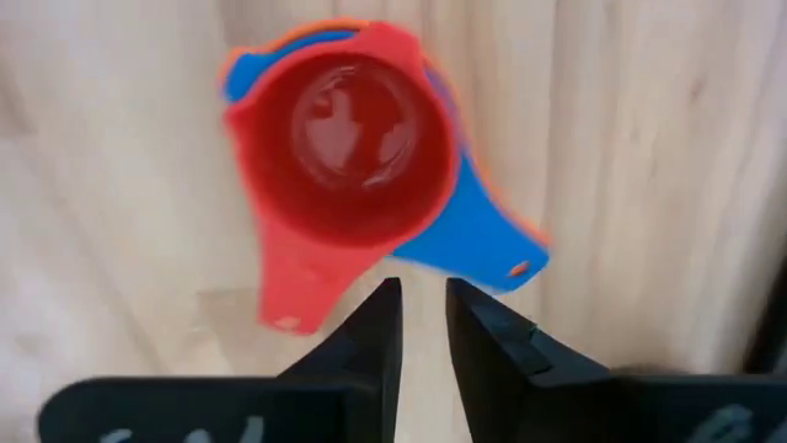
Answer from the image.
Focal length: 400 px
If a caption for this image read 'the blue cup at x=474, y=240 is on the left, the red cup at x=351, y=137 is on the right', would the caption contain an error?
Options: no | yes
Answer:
yes
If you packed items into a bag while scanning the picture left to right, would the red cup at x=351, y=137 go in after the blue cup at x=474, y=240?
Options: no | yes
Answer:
no
